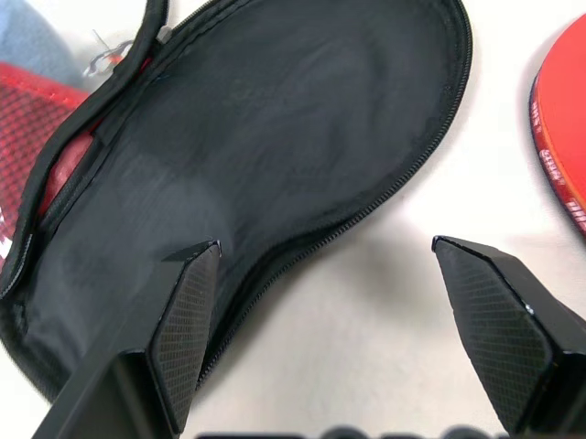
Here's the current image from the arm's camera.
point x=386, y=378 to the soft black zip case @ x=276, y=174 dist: 4.1 in
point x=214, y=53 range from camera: 8.6 in
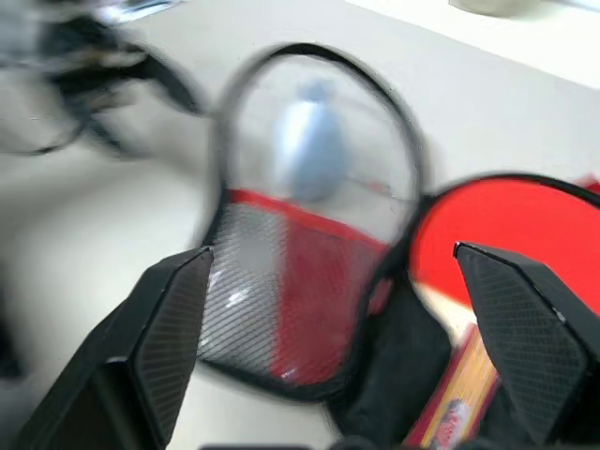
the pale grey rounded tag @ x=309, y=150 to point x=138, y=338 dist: 9.5 in
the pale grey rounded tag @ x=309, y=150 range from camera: 11.3 in
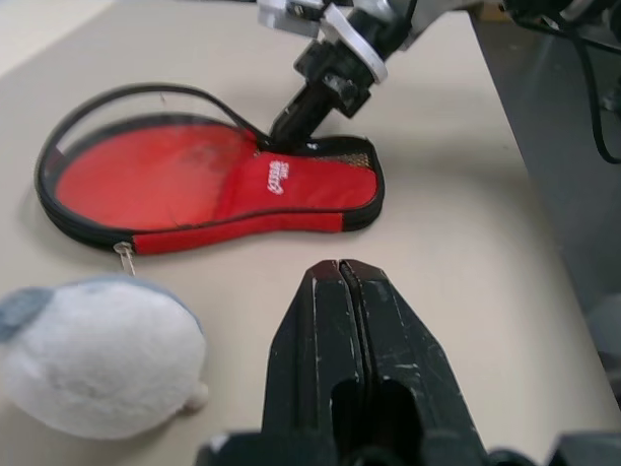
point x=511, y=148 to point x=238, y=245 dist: 10.7 in
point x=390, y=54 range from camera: 12.6 in
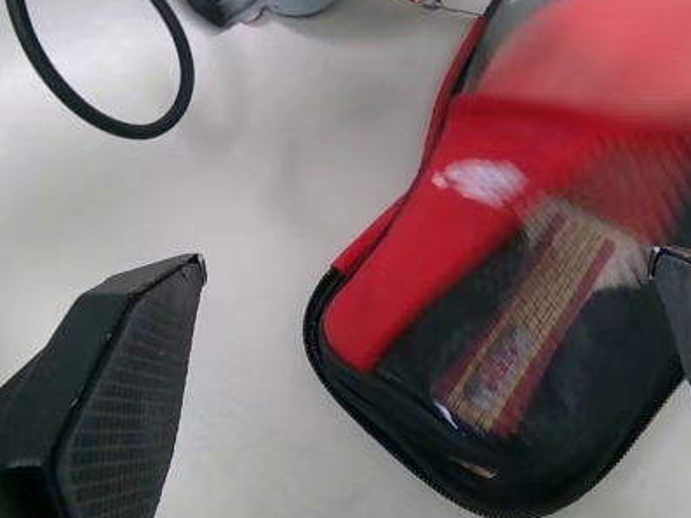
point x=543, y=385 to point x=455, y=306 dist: 1.6 in
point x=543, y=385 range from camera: 9.7 in
